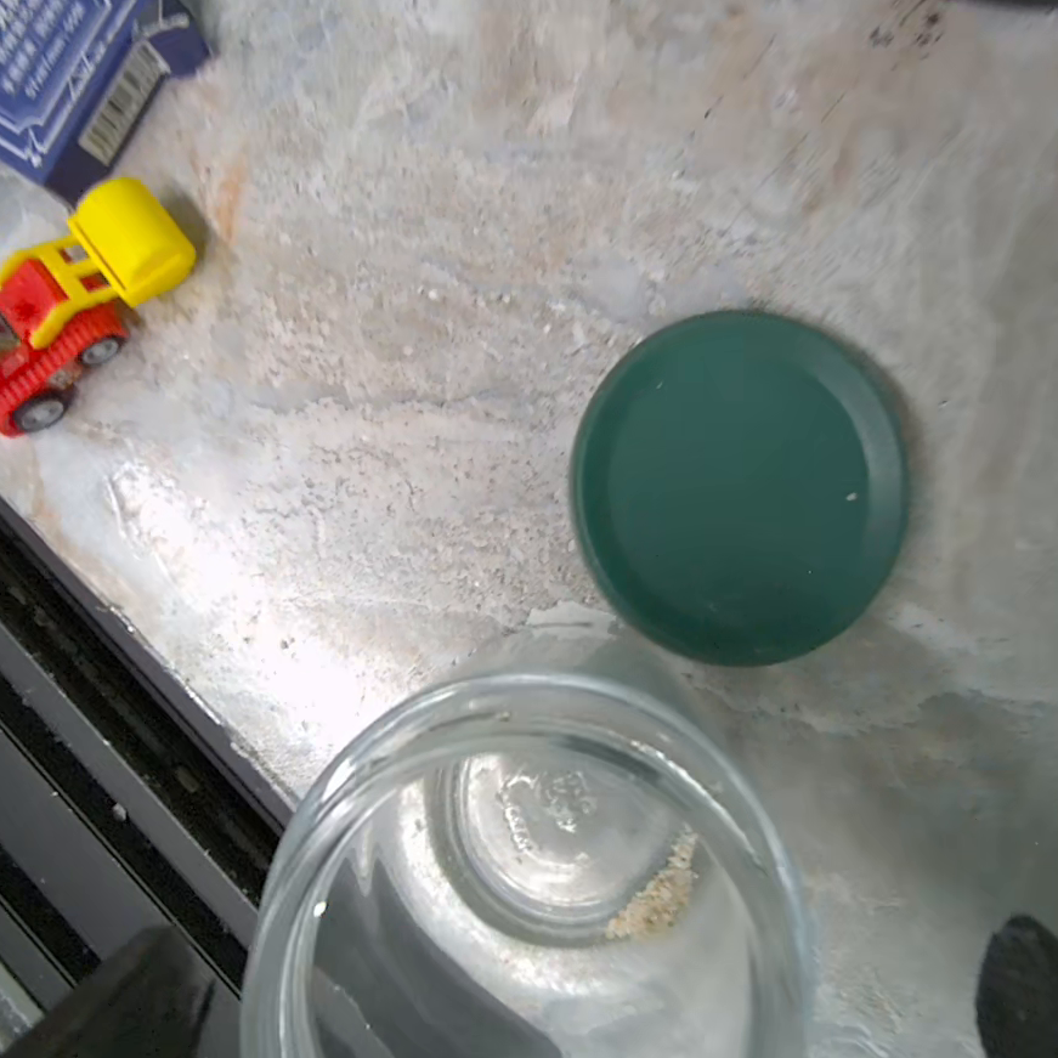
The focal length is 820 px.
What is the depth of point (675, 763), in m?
0.128
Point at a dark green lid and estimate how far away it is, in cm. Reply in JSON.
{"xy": [739, 443], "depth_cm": 19.9}
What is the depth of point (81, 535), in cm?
22.2
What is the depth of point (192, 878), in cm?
21.0
